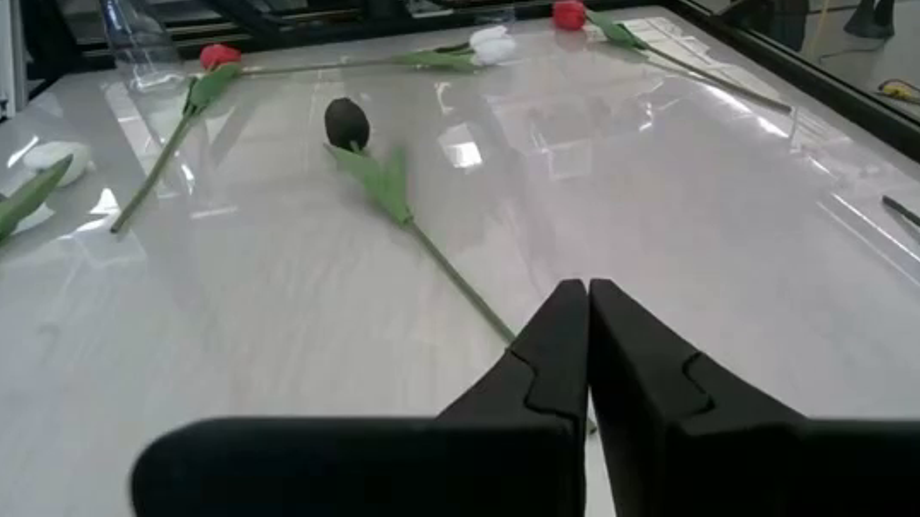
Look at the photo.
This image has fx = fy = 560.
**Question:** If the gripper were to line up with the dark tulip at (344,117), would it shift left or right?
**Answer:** Left!

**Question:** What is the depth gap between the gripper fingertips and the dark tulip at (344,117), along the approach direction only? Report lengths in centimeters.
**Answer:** Approximately 31.5 centimeters.

